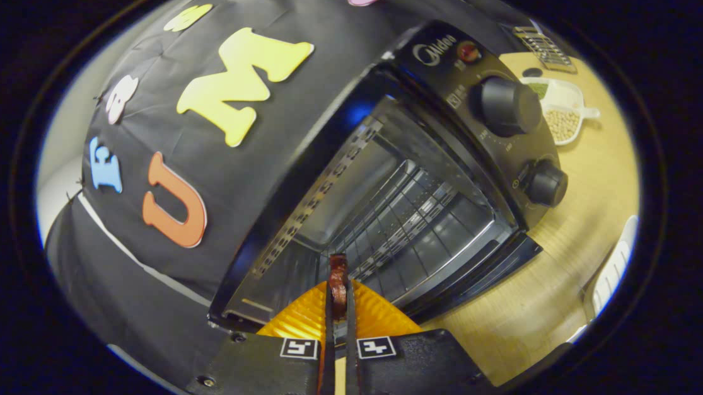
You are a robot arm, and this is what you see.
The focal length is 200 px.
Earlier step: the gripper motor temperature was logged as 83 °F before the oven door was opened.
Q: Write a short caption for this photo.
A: A gripper holds a reddish-brown item in front of an open Midea toaster oven, with colorful letters on a black surface beside it.
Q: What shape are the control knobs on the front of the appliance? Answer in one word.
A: Round
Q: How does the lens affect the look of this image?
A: The wide fisheye-style lens bends the scene and leaves dark, rounded edges around it.
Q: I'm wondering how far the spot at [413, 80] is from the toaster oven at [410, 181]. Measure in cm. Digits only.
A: 24.1
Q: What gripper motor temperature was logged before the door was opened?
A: The logged gripper motor temperature was 83 °F.
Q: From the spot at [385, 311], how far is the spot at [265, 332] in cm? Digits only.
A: 6.4
